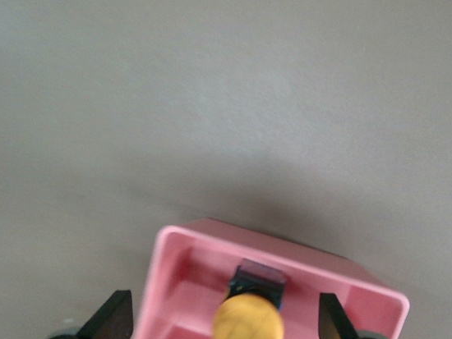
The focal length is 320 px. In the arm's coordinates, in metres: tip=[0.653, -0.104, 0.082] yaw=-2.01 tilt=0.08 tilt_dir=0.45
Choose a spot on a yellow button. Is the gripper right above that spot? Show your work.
Yellow button: pixel (247, 330)
Where the gripper would land: (240, 257)
Error right in the picture ≈ 0.009 m
Error up in the picture ≈ -0.019 m
Picture right, in the arm's axes = (cos(yaw), sin(yaw)) = (cos(-2.01), sin(-2.01)) = (-0.425, -0.905)
Picture up, in the arm's axes = (-sin(yaw), cos(yaw)) = (0.905, -0.425)
Move = error right * picture right + error up * picture up = 0.009 * (-0.425, -0.905) + (-0.019) * (0.905, -0.425) = (-0.021, 0.000) m
New position = tip + move = (0.653, -0.104) + (-0.021, 0.000) = (0.632, -0.104) m
Length of the move = sqrt((-0.021)^2 + 0.000^2) = 0.021 m
Lined up (within 0.02 m)? 0.021 >= 0.02, so no
